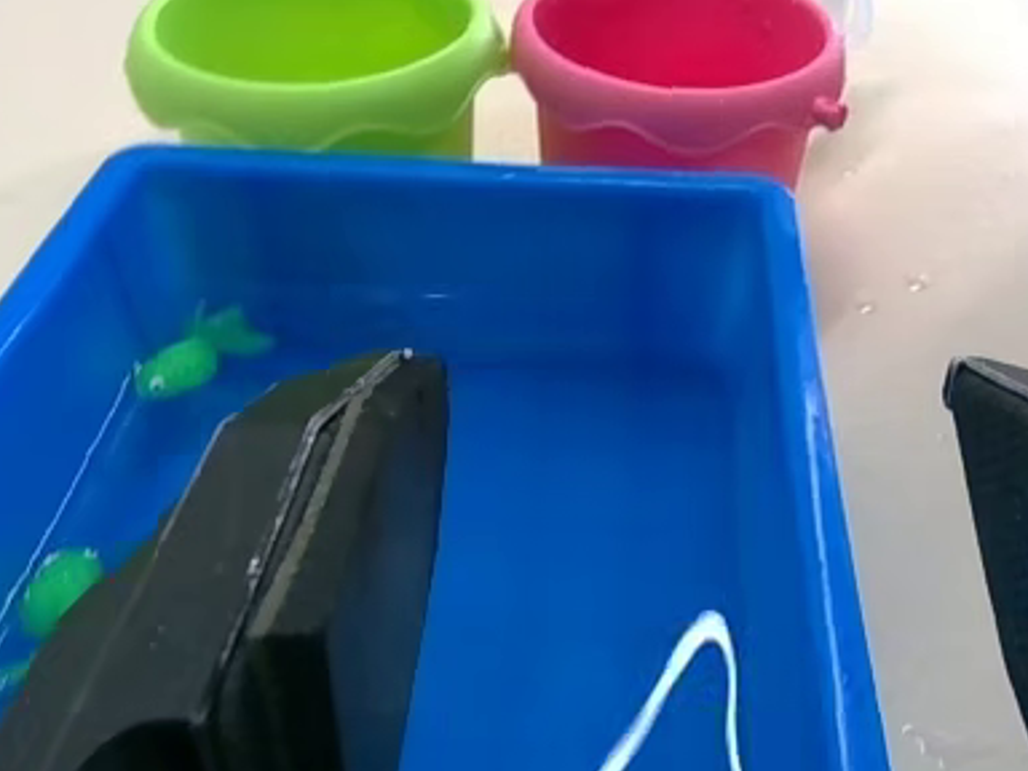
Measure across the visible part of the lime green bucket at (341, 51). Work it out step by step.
Actual size: about 12.0 cm
Edge pixels: (133, 40), (504, 61)
Size in the image = sqrt((504 - 133)^2 + (61 - 40)^2) = 372 px
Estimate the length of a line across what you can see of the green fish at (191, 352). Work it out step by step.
Actual size: about 3.9 cm
Edge pixels: (134, 385), (248, 321)
Size in the image = sqrt((248 - 134)^2 + (385 - 321)^2) = 131 px
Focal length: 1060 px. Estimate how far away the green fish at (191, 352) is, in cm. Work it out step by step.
Distance = focal length * actual size / size in the image = 1060 * 3.9 / 131 = 31.6 cm
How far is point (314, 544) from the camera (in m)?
0.063
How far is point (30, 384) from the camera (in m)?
0.250
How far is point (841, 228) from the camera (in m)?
0.439
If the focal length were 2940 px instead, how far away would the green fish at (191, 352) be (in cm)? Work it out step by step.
Distance = focal length * actual size / size in the image = 2940 * 3.9 / 131 = 87.5 cm
